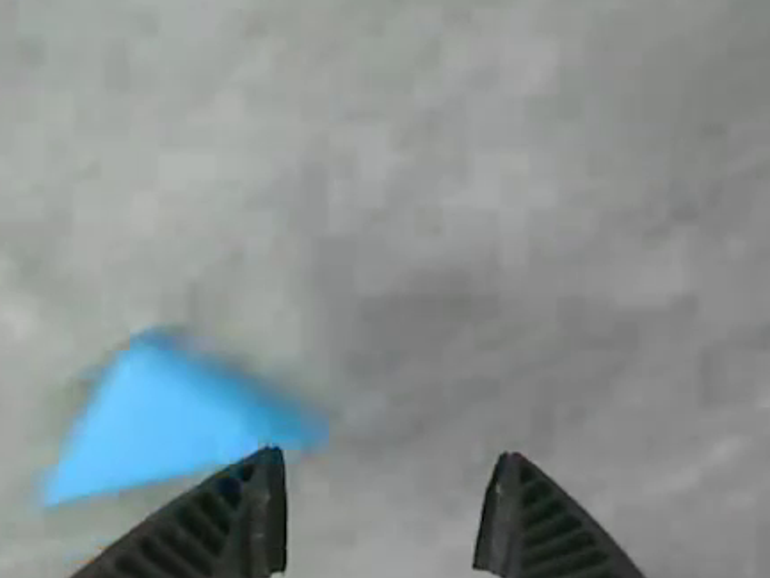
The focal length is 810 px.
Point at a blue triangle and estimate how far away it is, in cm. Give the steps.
Pixel: (169, 422)
Endpoints: (154, 330), (187, 476)
Apparent span = √((187 - 154)² + (476 - 330)²) = 150 px
Physical span ≈ 2.6 cm
Distance from the camera = focal length · physical span / apparent span = 810 · 2.6 / 150 = 14.0 cm
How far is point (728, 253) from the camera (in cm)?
13.9
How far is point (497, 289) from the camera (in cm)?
14.0
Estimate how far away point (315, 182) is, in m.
0.137
